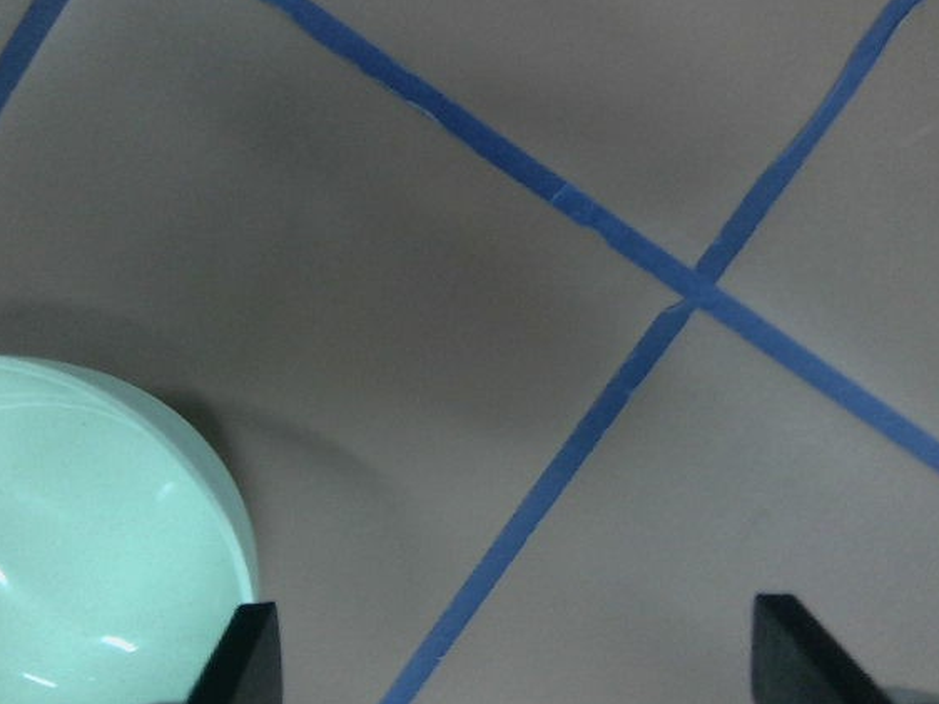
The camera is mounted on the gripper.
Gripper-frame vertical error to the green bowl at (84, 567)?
38 mm down
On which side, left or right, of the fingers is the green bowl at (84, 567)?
left
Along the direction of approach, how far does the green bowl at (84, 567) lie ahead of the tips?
~111 mm
